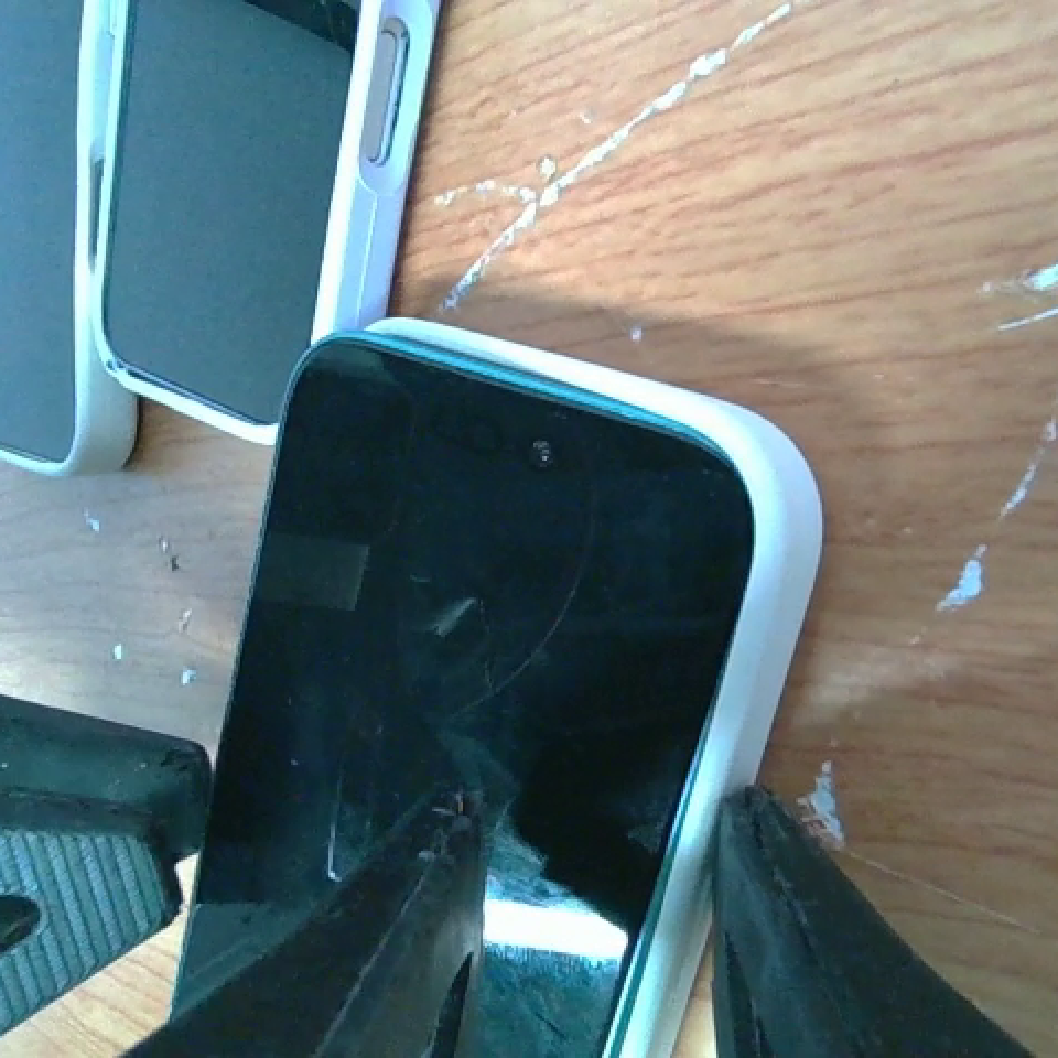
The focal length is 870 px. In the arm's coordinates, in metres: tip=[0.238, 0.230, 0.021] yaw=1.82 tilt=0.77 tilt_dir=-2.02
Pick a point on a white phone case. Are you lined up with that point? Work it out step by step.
White phone case: at (785, 508)
Going straight down, the gripper lands at: (605, 818)
Gap right in the picture ≈ 0.020 m
Gap up in the picture ≈ 0.034 m
Picture right, in the arm's axes = (cos(yaw), sin(yaw)) = (cos(1.82), sin(1.82)) = (-0.247, 0.969)
Picture up, in the arm's axes = (-sin(yaw), cos(yaw)) = (-0.969, -0.247)
Move = gap right × picture right + gap up × picture up = 0.020 × (-0.247, 0.969) + 0.034 × (-0.969, -0.247) = (-0.038, 0.011) m
Target = tip + move = (0.238, 0.230) + (-0.038, 0.011) = (0.200, 0.241) m
Distance to move = √((-0.038)² + 0.011²) = 0.040 m
Lined up (within 0.02 m)? 0.040 ≥ 0.02, so no
